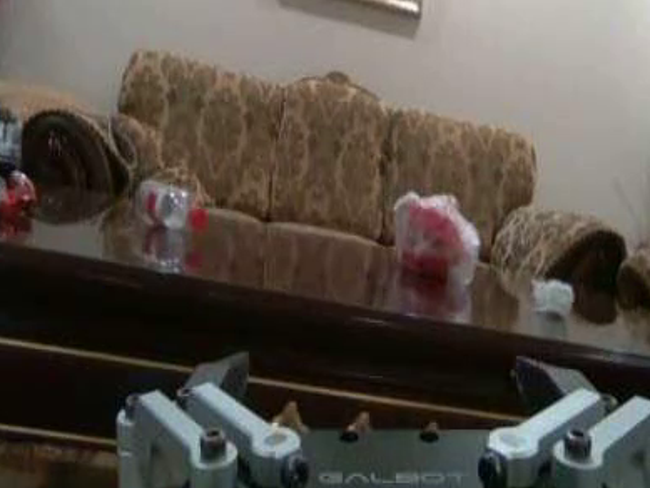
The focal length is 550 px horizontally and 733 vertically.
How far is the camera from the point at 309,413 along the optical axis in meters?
0.841

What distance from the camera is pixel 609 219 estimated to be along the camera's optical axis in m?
3.046

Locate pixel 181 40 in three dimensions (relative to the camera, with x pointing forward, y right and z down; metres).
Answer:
(2.839, -0.754, -0.806)

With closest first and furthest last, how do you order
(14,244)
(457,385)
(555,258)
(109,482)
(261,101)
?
1. (14,244)
2. (457,385)
3. (109,482)
4. (555,258)
5. (261,101)

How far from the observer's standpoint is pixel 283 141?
2611 mm

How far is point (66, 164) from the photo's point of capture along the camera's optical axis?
6.403 feet

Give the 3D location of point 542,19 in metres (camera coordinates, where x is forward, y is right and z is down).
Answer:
(2.966, 1.235, -0.959)

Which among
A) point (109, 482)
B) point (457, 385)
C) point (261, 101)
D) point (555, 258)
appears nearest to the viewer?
point (457, 385)

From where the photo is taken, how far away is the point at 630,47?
9.900 ft

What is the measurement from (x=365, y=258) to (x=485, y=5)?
213.5 cm

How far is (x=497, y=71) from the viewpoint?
9.744 ft

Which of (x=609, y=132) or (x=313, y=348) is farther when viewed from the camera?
(x=609, y=132)

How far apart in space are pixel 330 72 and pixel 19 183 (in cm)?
214.6

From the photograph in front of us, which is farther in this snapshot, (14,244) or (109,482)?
(109,482)

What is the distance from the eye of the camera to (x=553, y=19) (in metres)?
2.971

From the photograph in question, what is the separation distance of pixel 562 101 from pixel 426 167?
3.267 ft

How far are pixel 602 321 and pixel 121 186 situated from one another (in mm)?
1620

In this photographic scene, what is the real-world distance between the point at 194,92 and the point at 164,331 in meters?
1.906

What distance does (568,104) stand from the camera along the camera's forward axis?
301.6cm

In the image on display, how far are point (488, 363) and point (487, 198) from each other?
6.272 ft

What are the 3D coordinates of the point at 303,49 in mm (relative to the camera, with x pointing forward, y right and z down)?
(2889, -115, -792)

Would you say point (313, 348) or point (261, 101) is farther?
point (261, 101)

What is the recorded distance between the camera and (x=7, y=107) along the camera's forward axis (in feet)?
7.413
